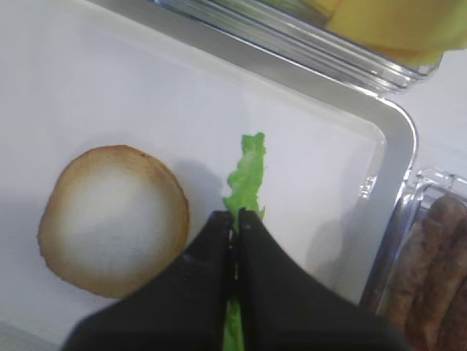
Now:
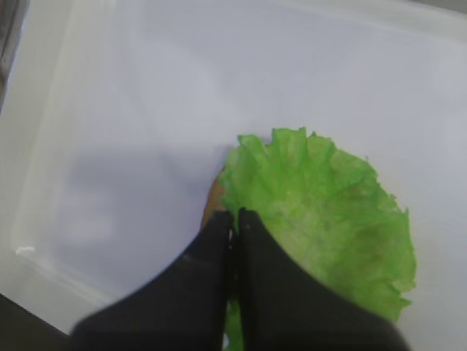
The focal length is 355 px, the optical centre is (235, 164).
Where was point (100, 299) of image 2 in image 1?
out of view
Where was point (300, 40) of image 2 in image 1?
[141, 75]
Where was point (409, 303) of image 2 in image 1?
hidden
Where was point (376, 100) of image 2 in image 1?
[191, 123]
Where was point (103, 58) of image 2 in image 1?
out of view
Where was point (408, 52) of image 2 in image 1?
[213, 94]
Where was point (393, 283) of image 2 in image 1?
hidden
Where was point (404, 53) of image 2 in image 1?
[210, 94]
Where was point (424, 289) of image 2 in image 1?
hidden
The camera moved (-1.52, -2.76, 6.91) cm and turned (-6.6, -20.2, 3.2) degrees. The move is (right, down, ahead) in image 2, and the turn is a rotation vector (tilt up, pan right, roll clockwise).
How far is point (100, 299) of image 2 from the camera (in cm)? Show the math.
Same point in image 1: out of view, so can't triangulate
Depth: about 23.3 cm
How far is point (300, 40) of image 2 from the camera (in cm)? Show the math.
Same point in image 1: (141, 75)
Lens distortion: small
Corrected for the turn = (141, 75) rotated by (6.6, 20.2, -3.2) degrees = (261, 35)
Parallax in x = 261 - 300 = -39 px
Pixels from centre = 261 - 235 = 26 px
Depth = (focal length * move right - pixels from centre * move ahead) / parallax = (355 * (-1.52) - 26 * 6.91) / (-39) = (-539.6 - 179.66) / (-39) = -719.26 / (-39) = 18.4 cm
